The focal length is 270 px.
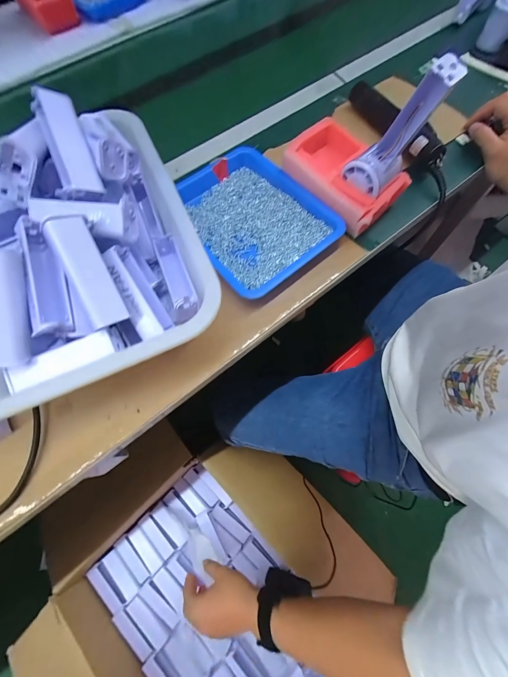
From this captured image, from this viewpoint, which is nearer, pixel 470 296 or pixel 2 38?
pixel 470 296

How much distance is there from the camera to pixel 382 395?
46.7 centimetres

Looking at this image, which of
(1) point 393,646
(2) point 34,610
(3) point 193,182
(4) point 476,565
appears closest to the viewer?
(4) point 476,565

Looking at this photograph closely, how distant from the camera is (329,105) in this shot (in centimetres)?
50.8

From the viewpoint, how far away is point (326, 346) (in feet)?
2.784

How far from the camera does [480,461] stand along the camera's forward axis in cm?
20.2

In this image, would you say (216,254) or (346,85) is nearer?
(216,254)

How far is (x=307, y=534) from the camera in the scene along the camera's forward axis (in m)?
0.521

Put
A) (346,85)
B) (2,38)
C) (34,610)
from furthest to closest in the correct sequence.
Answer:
(34,610)
(2,38)
(346,85)

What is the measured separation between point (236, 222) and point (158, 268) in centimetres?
13.0

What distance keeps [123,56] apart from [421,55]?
59.8 centimetres

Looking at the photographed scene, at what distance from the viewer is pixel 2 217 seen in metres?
0.268

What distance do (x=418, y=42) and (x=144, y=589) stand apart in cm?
121.7

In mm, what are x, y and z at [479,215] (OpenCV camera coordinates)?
(810, -441, 982)

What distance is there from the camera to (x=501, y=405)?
0.196 metres

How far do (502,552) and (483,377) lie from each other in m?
0.118

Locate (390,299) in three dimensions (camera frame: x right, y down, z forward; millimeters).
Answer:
(287, -82, 575)

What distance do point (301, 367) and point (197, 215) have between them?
1.914ft

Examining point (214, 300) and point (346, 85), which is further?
point (346, 85)

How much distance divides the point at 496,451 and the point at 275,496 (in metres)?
0.473

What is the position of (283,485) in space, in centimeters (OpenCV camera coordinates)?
(6.3, 31.9, 59.3)

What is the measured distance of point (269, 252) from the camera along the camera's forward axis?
0.364 metres

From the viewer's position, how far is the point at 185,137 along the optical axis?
70.1 cm
